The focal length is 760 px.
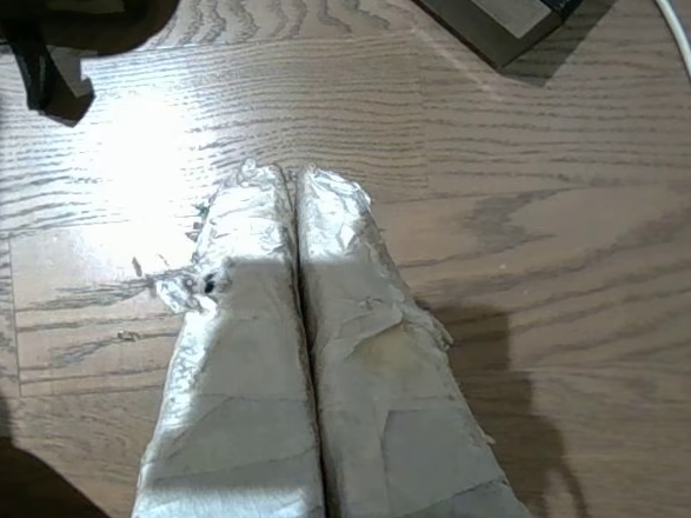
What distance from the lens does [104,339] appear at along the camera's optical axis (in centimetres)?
57.4

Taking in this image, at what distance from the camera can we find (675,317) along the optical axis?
618mm

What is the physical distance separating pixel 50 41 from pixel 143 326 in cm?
23.9

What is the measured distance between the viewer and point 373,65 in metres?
0.596

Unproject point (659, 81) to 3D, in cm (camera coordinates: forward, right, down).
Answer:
(61.6, 23.5, -13.5)

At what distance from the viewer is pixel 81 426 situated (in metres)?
0.573

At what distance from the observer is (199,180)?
58.1cm

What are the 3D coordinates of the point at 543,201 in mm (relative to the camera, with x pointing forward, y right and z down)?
(607, 146, -43)

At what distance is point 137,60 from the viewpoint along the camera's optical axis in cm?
57.6

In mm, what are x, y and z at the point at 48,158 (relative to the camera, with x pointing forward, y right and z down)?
(569, -236, -79)

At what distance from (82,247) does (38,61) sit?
15.1cm

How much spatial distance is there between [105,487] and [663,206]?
0.481 m

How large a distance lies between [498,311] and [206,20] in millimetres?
320

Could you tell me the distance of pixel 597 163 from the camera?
2.006ft

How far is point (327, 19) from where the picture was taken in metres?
0.593

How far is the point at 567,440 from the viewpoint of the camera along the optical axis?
24.10 inches

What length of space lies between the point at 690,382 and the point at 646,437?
0.053 metres

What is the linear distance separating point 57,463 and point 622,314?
451 millimetres
